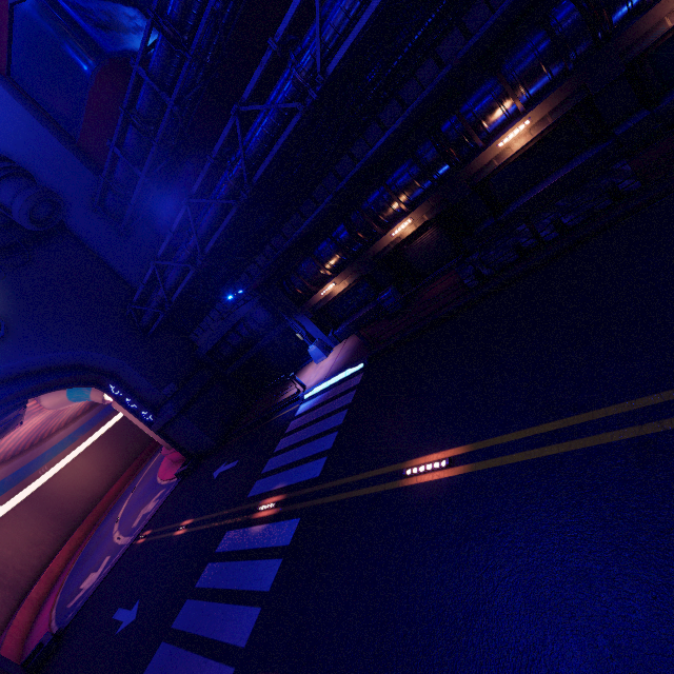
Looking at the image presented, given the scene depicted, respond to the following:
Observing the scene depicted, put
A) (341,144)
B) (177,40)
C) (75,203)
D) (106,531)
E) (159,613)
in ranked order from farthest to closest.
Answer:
(106,531), (75,203), (177,40), (341,144), (159,613)

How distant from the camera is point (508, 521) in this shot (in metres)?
5.11

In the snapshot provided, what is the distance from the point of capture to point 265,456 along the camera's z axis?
15.1 m

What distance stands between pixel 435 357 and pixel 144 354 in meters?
20.5

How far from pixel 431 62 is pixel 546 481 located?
12923mm

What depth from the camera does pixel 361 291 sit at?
18109 mm

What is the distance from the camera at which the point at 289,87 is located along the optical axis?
1187 cm

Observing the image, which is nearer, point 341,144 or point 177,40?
point 341,144

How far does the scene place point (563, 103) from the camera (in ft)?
35.3

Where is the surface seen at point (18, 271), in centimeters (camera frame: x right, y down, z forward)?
(-1920, -397, 2031)

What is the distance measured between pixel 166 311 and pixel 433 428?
1906 centimetres

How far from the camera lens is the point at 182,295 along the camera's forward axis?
21719mm

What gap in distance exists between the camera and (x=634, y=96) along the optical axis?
34.2ft

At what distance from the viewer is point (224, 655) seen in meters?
7.43

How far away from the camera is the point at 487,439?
6.60m

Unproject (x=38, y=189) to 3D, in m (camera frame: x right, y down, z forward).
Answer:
(-16.72, -8.29, 18.88)

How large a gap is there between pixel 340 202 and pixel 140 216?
16.6m

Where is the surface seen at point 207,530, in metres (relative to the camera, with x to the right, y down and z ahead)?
(-5.19, 7.77, 13.55)

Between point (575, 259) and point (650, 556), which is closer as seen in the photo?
point (650, 556)

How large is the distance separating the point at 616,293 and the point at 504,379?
9.27 feet

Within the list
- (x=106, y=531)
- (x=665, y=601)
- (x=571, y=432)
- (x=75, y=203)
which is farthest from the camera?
(x=106, y=531)

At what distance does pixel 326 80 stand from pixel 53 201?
731 inches
